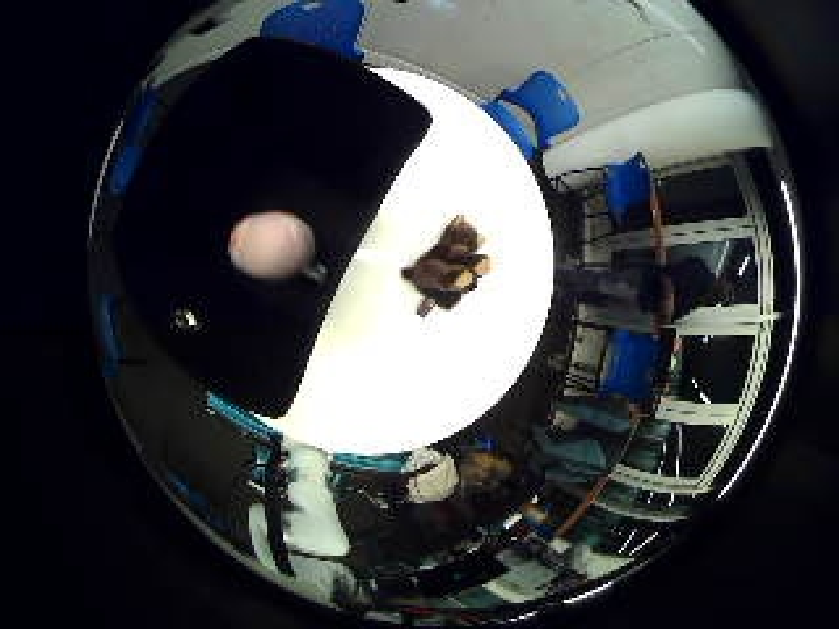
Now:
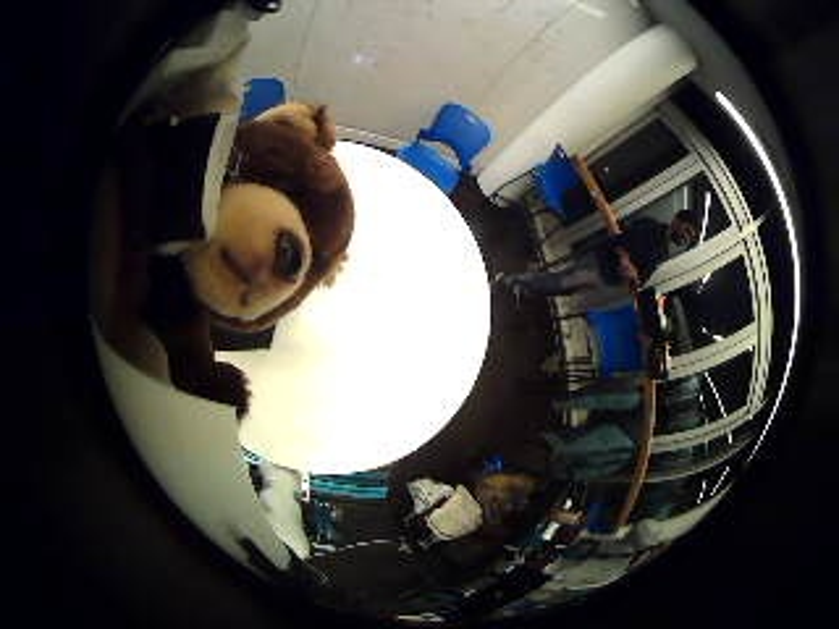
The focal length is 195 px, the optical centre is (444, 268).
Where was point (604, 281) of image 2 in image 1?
[638, 304]
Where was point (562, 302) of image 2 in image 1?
[585, 306]
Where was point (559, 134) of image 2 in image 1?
[640, 142]
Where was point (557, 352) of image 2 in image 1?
[565, 351]
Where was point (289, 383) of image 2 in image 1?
[339, 366]
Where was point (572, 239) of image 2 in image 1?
[615, 248]
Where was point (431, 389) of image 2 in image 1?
[479, 382]
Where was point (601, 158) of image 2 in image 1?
[669, 178]
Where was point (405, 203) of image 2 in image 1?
[498, 174]
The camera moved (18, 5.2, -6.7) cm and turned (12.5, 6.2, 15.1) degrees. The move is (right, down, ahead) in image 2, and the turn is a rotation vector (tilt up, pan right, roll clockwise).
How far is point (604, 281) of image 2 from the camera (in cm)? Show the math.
Same point in image 1: (638, 304)
Lens distortion: too large to triangulate
Estimated depth ≈ 119.7 cm
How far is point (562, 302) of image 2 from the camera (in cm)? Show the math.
Same point in image 1: (585, 306)
Lens distortion: too large to triangulate
Estimated depth ≈ 233.0 cm
